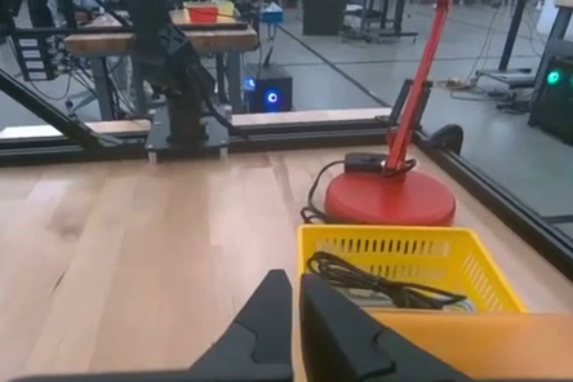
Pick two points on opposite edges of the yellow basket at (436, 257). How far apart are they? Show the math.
Real size ≈ 16.1 cm
Opposite edges: (299, 233), (502, 277)
Apparent size = √((502 - 299)² + (277 - 233)²) = 208 px
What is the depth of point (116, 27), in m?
1.767
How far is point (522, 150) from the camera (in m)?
2.773
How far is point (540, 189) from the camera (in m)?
2.286
